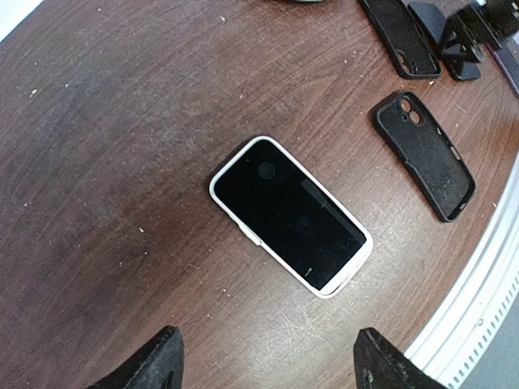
- Will a move to the left bring the gripper farther from the phone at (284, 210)?
= yes
- In this view, is the white case at (337, 283) located to the left of the fingertips?
= no
- For the white case at (337, 283) to reach the phone, which vertical direction in the image does it need to move?
= up
